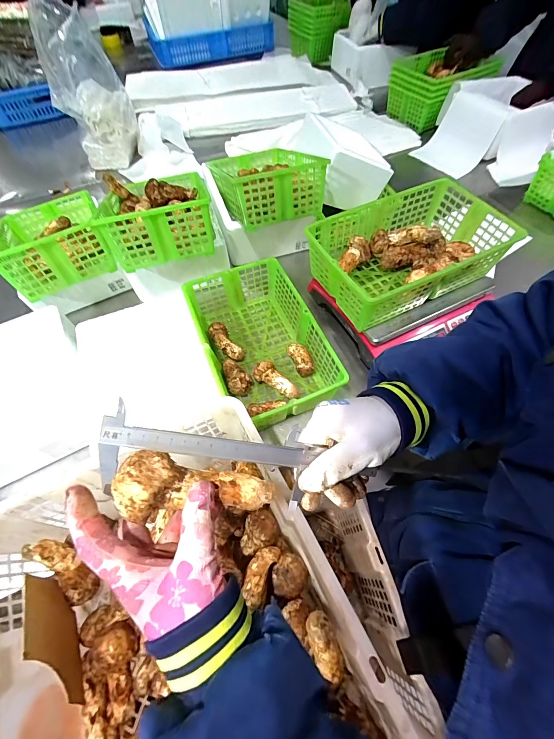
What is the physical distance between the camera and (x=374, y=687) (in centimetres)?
27.6

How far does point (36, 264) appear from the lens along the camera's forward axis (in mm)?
584

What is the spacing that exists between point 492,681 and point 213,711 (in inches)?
5.58

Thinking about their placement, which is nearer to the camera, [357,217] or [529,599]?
[529,599]

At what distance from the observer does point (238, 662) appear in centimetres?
17.9

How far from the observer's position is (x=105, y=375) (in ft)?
2.044

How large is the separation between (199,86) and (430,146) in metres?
0.848

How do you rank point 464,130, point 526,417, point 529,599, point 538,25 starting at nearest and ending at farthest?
point 529,599, point 526,417, point 464,130, point 538,25

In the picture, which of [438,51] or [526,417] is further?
[438,51]

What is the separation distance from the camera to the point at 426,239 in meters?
0.599

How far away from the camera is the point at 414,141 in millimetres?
1026

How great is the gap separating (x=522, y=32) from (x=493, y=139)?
19.03 inches

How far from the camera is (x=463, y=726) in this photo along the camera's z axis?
15.3 centimetres

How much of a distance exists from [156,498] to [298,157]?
0.792m

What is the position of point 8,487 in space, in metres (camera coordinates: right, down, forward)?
(-0.481, 0.212, 0.564)

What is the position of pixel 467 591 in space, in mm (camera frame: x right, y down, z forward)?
(175, 204, 288)

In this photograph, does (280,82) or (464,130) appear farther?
(280,82)

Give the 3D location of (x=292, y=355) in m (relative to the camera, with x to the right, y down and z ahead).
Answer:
(0.032, -0.029, 0.646)

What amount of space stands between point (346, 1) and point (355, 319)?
4.029 ft

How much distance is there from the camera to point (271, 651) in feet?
0.618

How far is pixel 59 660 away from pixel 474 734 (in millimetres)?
422

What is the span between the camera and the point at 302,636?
14.23 inches

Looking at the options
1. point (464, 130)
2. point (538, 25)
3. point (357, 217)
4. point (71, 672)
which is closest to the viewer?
point (71, 672)
